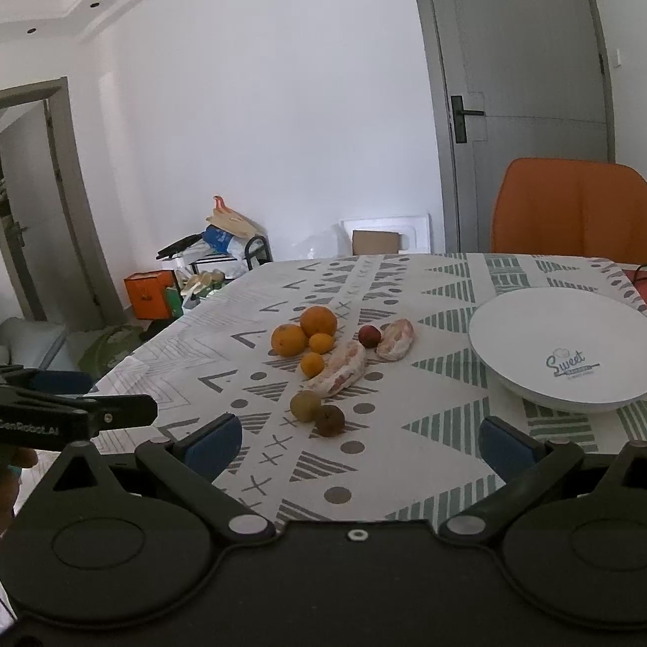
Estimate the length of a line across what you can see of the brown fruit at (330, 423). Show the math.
True size ≈ 2.5 cm
Edge pixels: (330, 405), (330, 436)
Size in pixels = 436 - 405 = 31 px
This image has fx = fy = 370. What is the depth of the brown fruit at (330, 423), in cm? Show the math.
Distance from the camera = focal length × true size / size in pixels = 370 × 2.5 / 31 = 29.8 cm
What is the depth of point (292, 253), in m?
1.911
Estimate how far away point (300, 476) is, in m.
0.260
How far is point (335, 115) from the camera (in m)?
1.629
